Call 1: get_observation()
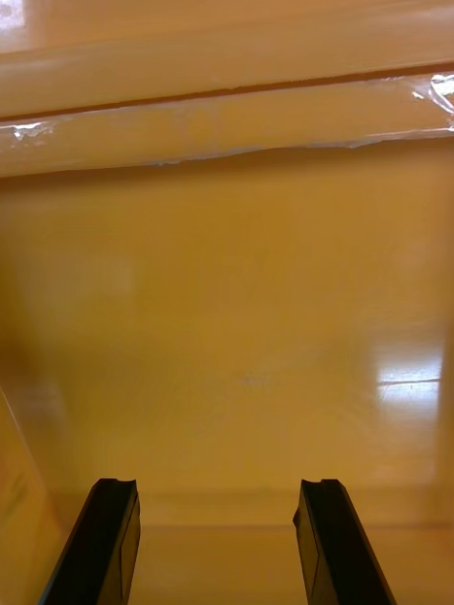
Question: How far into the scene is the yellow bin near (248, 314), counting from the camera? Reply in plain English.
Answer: From where the picture was taken, the yellow bin near (248, 314) is about 209 mm away.

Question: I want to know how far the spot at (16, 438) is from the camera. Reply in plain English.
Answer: The spot at (16, 438) sits 251 mm from the camera.

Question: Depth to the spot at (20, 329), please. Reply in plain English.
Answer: From where the picture was taken, the spot at (20, 329) is about 218 mm away.

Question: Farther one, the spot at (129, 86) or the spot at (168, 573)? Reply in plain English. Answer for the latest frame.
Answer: Depth comparison of the spot at (129, 86) and the spot at (168, 573): the farther is the spot at (168, 573).

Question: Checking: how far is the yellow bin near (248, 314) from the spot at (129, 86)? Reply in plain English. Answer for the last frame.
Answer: The yellow bin near (248, 314) and the spot at (129, 86) sit about 129 mm from each other.

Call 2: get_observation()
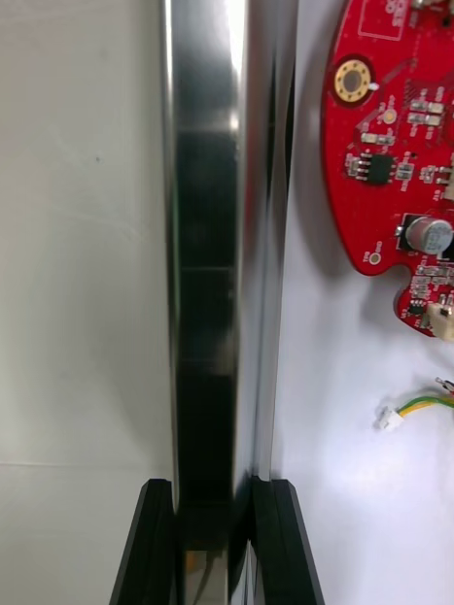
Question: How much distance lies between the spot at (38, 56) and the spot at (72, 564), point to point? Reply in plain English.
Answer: The estimated distance from the spot at (72, 564) to the spot at (38, 56) is 155 mm.

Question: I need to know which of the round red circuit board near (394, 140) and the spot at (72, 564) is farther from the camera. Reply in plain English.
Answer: From the camera's viewpoint, the farther of the round red circuit board near (394, 140) and the spot at (72, 564) is the spot at (72, 564).

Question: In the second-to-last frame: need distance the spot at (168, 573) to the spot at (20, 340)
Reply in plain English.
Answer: Measured point to point, the spot at (168, 573) and the spot at (20, 340) are 196 mm apart.

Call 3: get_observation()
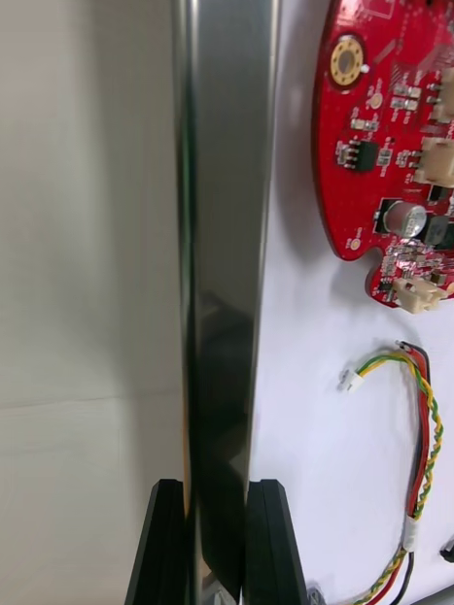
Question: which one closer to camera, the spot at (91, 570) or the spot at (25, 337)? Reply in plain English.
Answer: Out of the spot at (91, 570) and the spot at (25, 337), closest to the camera is the spot at (25, 337).

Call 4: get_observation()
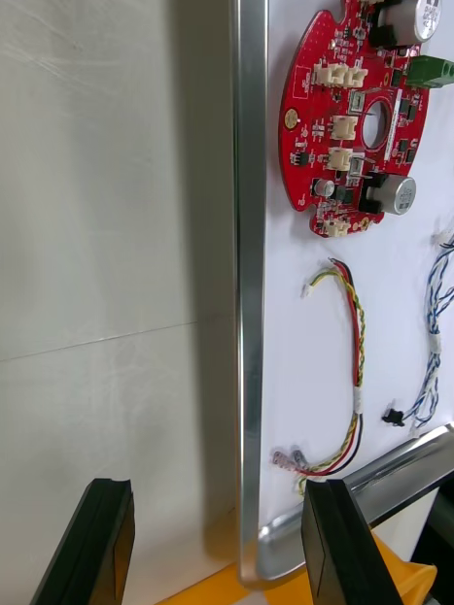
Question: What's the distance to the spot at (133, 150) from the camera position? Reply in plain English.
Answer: Along the camera's viewing axis, the spot at (133, 150) is 131 mm out.

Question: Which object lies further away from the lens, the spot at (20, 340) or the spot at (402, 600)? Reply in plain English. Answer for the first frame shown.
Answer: Of the spot at (20, 340) and the spot at (402, 600), the one with the larger depth is the spot at (402, 600).

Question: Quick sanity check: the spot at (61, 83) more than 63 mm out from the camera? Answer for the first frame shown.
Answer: yes

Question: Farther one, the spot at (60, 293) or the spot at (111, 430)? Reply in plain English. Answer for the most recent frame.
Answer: Of the spot at (60, 293) and the spot at (111, 430), the one farther from the camera is the spot at (111, 430).

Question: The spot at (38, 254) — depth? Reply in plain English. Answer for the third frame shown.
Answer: The camera sees the spot at (38, 254) at a depth of 93 mm.

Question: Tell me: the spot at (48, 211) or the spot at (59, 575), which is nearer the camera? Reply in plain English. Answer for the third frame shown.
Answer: Comparing how far the spot at (48, 211) and the spot at (59, 575) are from the camera, the nearer is the spot at (48, 211).

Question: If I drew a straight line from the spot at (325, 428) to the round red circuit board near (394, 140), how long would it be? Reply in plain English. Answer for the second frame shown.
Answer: The real-world distance between the spot at (325, 428) and the round red circuit board near (394, 140) is approximately 78 mm.

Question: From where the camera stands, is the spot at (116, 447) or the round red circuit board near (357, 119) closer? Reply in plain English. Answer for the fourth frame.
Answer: Comparing the spot at (116, 447) and the round red circuit board near (357, 119), the smaller distance from the camera belongs to the round red circuit board near (357, 119).

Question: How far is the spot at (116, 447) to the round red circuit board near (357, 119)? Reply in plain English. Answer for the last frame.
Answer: The actual distance between the spot at (116, 447) and the round red circuit board near (357, 119) is close to 176 mm.

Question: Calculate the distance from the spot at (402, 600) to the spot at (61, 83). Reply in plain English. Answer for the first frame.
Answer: The segment joining the spot at (402, 600) and the spot at (61, 83) has a length of 351 mm.

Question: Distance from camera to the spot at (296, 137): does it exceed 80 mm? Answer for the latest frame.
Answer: yes

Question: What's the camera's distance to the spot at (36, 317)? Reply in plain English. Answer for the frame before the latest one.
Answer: Measured from the camera, the spot at (36, 317) is 100 mm away.

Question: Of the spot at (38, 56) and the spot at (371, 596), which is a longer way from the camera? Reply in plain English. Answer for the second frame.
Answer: From the camera's viewpoint, the farther of the spot at (38, 56) and the spot at (371, 596) is the spot at (371, 596).

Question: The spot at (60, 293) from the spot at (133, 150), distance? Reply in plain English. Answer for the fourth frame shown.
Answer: The estimated distance from the spot at (133, 150) to the spot at (60, 293) is 57 mm.

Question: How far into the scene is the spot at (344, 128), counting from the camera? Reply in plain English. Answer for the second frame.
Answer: Looking through the camera, the spot at (344, 128) is about 80 mm away.

